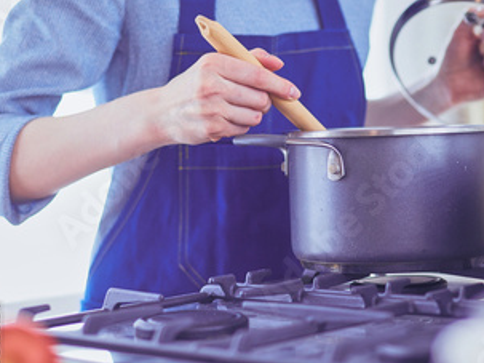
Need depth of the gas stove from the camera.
1.44 m
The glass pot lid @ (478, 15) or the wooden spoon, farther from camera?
The glass pot lid
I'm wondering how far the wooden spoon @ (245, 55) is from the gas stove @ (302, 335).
0.40 m
